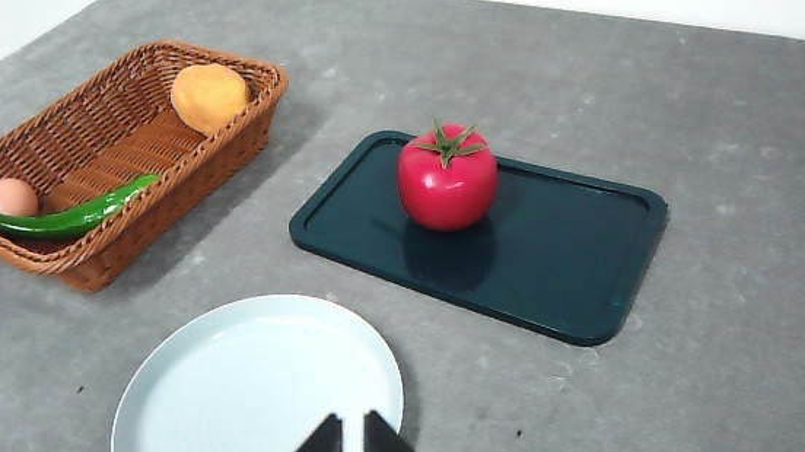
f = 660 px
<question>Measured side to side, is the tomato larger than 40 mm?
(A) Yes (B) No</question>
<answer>(A) Yes</answer>
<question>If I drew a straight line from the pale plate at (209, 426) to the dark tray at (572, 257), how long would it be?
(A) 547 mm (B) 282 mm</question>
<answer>(B) 282 mm</answer>
